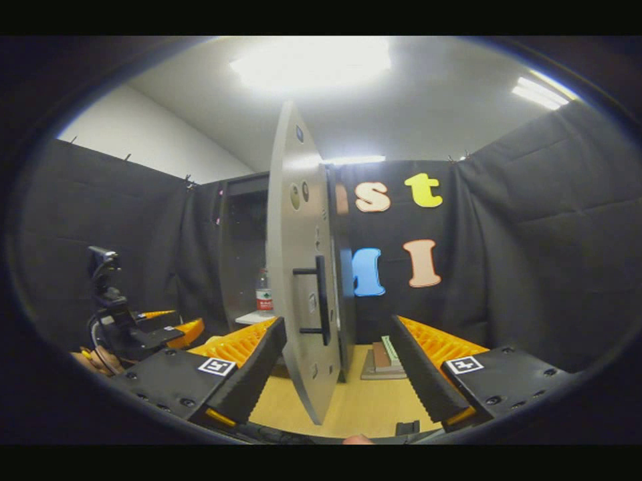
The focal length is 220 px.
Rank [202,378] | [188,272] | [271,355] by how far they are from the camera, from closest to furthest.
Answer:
[202,378]
[271,355]
[188,272]

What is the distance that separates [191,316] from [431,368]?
1142 mm

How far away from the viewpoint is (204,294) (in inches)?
36.21

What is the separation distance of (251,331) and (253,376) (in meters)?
0.046

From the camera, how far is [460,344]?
0.086 metres

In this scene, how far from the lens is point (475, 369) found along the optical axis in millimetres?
55

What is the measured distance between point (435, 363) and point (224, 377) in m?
0.095

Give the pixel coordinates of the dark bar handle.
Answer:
(324, 301)

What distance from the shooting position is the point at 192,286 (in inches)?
35.98

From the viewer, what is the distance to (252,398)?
74mm

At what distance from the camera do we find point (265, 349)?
0.360 feet

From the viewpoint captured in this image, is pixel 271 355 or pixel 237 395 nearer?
pixel 237 395

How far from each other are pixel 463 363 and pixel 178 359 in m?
0.130

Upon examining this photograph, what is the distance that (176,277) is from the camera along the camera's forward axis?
0.932 m

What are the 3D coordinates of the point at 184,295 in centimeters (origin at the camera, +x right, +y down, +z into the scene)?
(-69.6, 30.8, 89.8)

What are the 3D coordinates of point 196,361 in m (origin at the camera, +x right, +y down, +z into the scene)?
(-0.060, 0.062, 0.072)

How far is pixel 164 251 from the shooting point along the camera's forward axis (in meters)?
0.956

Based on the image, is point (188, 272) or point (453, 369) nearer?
point (453, 369)
